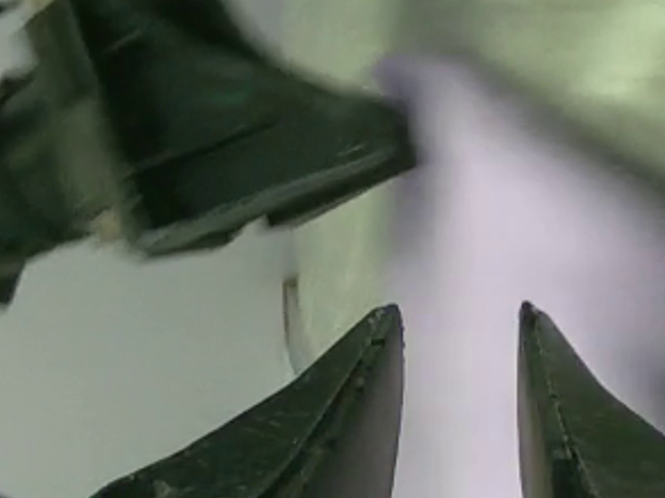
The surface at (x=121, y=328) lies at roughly 823 millimeters from the camera.
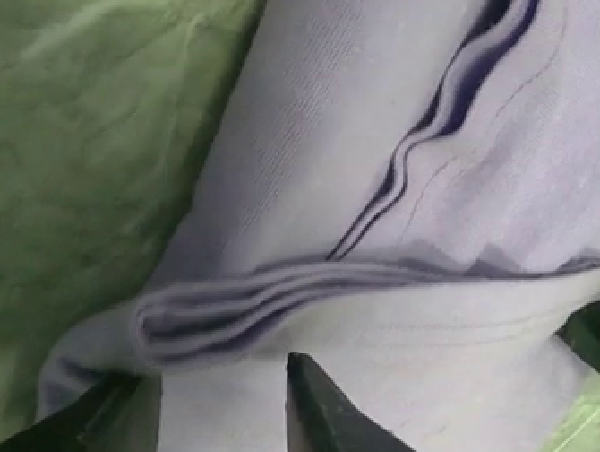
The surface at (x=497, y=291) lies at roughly 199 millimeters from the camera.
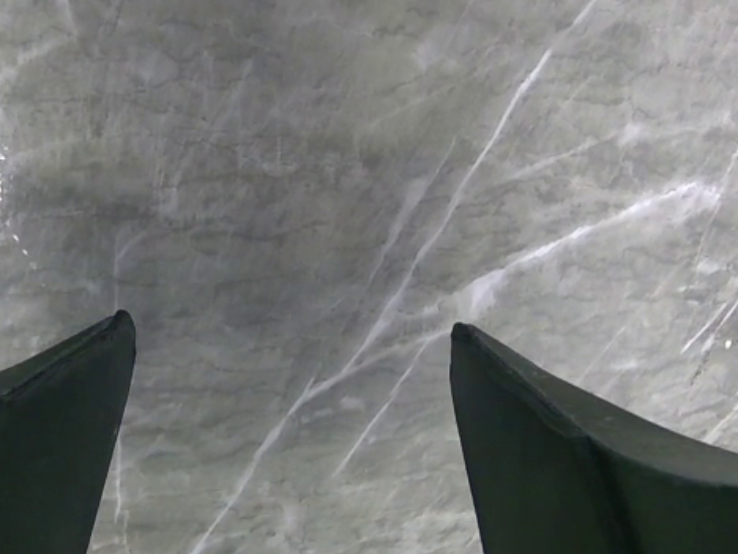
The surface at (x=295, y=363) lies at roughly 190 millimeters from the camera.
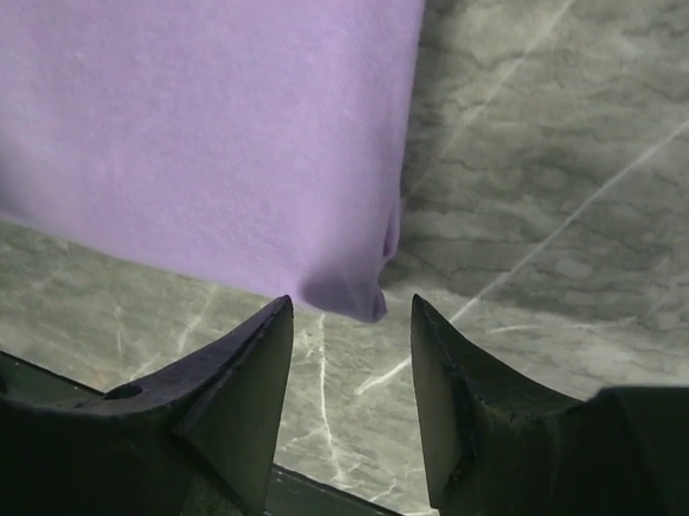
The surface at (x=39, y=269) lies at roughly 244 millimeters from the camera.
